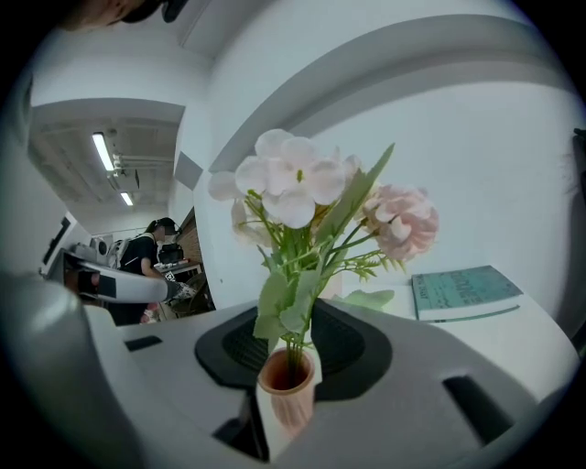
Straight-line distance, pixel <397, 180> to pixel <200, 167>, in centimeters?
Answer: 106.6 cm
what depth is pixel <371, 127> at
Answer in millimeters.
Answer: 344 mm
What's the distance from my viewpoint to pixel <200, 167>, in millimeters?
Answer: 775 mm
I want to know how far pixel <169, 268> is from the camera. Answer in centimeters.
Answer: 160.0 cm
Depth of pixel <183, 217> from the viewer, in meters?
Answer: 1.826 m
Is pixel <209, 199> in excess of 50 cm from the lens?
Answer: yes
